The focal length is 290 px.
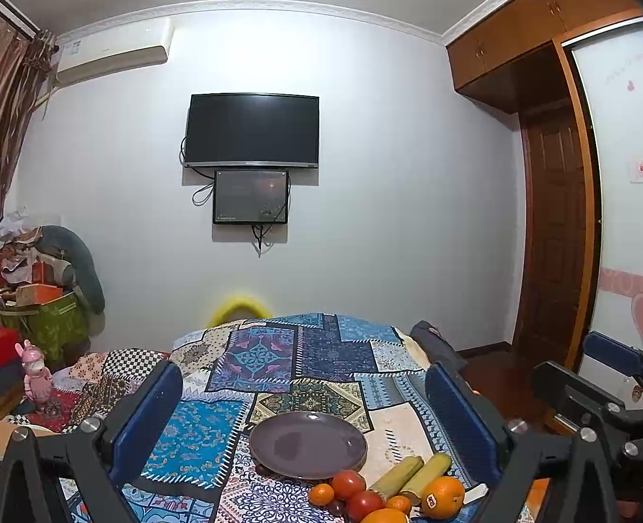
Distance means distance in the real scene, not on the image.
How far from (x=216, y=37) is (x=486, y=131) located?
81.26 inches

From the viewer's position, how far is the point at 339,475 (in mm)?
323

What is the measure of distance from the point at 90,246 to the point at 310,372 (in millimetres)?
1548

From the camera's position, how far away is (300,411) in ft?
1.692

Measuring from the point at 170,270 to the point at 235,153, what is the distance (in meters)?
0.737

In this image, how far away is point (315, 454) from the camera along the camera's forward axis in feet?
1.334

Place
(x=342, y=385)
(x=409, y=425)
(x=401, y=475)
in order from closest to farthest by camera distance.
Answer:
1. (x=401, y=475)
2. (x=409, y=425)
3. (x=342, y=385)

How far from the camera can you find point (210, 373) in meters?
0.647

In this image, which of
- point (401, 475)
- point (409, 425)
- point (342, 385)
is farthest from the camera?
point (342, 385)

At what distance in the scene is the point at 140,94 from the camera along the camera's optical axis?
52.65 inches

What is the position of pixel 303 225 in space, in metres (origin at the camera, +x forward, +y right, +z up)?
(1.653, -0.101, 0.206)

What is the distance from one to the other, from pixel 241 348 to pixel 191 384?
190 millimetres

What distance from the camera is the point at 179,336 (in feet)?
5.032

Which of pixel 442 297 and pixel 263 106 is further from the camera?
pixel 442 297

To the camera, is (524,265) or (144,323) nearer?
(144,323)

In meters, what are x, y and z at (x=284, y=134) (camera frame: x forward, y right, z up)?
(1.507, -0.194, 0.702)

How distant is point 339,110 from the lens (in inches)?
64.26

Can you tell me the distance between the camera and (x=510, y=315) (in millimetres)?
2111

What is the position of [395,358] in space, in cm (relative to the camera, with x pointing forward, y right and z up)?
(76.8, 20.8, -26.5)

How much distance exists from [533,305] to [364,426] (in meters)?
2.112

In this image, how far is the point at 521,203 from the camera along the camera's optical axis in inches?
79.02

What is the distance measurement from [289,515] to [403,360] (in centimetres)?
57.4
